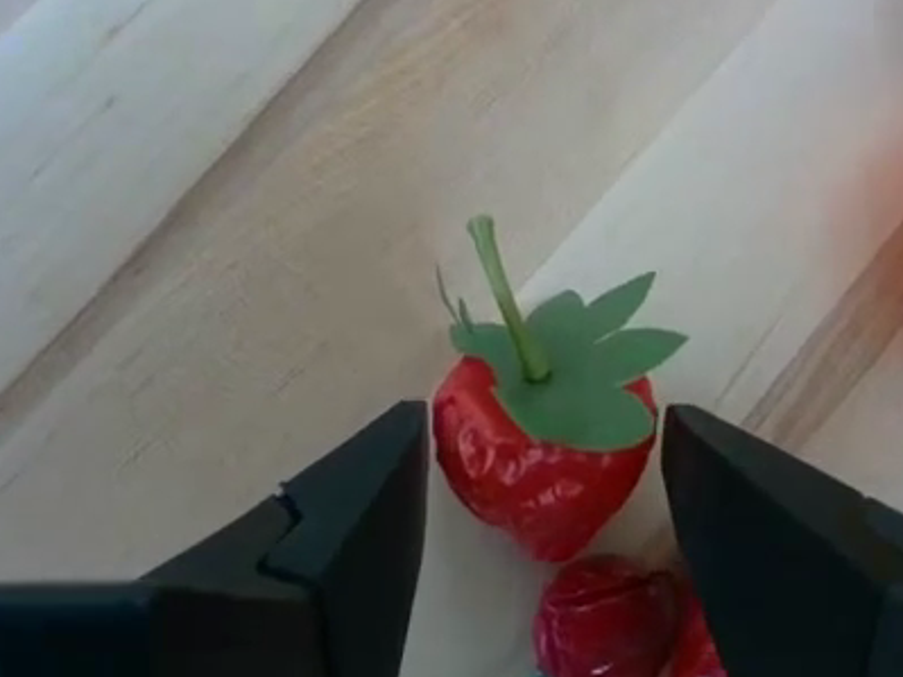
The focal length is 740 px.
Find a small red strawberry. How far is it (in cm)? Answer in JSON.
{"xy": [544, 420], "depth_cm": 9.8}
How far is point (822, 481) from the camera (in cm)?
7.9
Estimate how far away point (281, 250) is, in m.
0.12
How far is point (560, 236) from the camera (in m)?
0.12
